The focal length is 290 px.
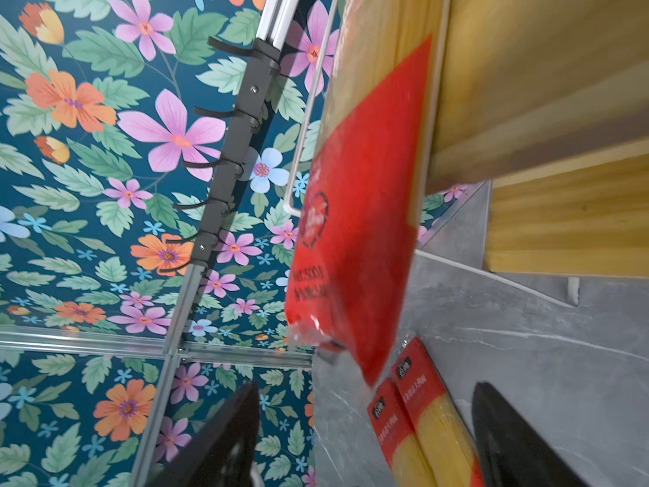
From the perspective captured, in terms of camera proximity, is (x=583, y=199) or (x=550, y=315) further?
(x=550, y=315)

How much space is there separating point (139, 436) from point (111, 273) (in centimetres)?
37.5

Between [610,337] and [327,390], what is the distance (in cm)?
66.9

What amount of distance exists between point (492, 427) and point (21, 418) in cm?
95.2

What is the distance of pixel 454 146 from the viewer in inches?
3.73

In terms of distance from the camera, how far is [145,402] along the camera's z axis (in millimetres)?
795

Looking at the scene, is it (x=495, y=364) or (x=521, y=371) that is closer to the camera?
(x=521, y=371)

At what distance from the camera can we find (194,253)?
1.857ft

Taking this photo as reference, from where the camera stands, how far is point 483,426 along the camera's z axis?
2.98 inches

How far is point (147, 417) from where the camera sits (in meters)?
0.780

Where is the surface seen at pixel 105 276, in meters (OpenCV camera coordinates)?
(-0.429, 0.058, 0.649)

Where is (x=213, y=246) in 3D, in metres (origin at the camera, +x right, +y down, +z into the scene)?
(-0.193, 0.004, 0.557)

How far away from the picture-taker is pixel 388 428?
0.528 meters

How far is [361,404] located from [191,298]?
43.2 centimetres

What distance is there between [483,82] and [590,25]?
2.9 cm

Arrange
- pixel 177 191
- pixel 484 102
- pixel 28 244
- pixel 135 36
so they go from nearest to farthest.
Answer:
1. pixel 484 102
2. pixel 135 36
3. pixel 177 191
4. pixel 28 244

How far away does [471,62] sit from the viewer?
0.300ft

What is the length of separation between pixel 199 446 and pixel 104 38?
444mm

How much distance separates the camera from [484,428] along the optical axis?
75 millimetres

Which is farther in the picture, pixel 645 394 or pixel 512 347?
pixel 512 347

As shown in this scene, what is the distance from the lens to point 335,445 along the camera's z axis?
721 millimetres

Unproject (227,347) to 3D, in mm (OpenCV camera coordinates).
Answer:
(-276, 283, 919)

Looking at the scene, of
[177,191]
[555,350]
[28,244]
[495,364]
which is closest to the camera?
[555,350]
